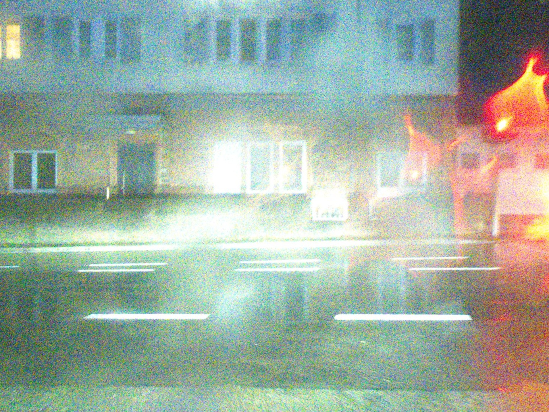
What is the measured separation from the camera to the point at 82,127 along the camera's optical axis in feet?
65.1

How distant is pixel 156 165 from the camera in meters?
19.7

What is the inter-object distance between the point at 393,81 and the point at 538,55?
14175 mm

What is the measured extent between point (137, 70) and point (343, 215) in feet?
24.7

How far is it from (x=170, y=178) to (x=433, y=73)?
28.0ft

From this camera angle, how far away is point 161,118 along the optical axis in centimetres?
1804

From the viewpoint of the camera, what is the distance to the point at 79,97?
19.7 meters

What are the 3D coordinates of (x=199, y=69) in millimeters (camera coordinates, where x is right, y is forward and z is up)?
(-2246, 19278, 3916)

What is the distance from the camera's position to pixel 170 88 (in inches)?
761

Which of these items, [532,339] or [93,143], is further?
[93,143]

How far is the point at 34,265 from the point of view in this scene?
16.8m

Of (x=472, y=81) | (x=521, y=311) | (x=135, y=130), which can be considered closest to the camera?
(x=521, y=311)

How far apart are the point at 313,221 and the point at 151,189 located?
228 inches

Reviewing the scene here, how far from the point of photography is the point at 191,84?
19.3 m

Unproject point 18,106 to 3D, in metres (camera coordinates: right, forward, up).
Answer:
(-7.90, 19.69, 2.93)

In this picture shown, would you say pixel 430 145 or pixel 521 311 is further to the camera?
pixel 430 145

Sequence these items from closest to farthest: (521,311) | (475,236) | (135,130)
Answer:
(521,311), (475,236), (135,130)

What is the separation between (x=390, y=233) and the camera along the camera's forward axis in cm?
1663

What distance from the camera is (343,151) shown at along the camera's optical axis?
19.4 meters

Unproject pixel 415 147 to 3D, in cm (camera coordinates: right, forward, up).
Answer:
(433, 1970, 171)

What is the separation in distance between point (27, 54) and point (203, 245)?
28.2 ft

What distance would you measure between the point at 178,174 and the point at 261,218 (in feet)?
13.1
